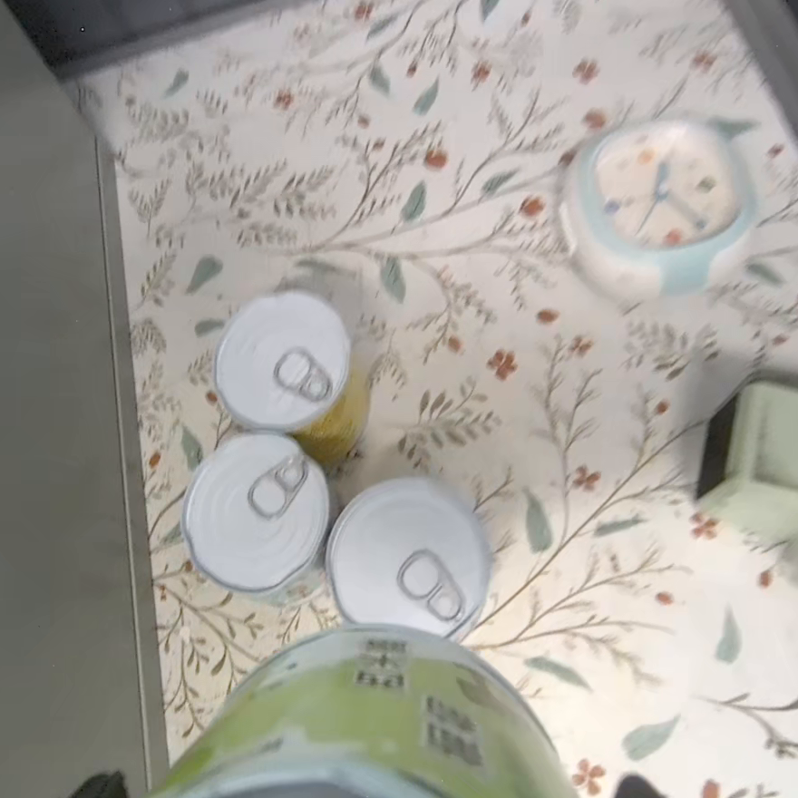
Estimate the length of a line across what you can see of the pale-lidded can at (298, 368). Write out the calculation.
Actual size ≈ 7.0 cm
Endpoints: (269, 430), (329, 304)
Size in the image = √((329 − 269)² + (430 − 304)²) = 140 px
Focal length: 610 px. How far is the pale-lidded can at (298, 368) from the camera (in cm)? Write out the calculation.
Depth = focal length × actual size / size in the image = 610 × 7.0 / 140 = 30.5 cm
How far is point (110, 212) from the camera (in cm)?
43.2
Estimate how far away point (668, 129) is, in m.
0.357
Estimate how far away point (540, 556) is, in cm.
32.9
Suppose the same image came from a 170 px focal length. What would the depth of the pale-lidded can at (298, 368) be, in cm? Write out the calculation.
Depth = focal length × actual size / size in the image = 170 × 7.0 / 140 = 8.5 cm
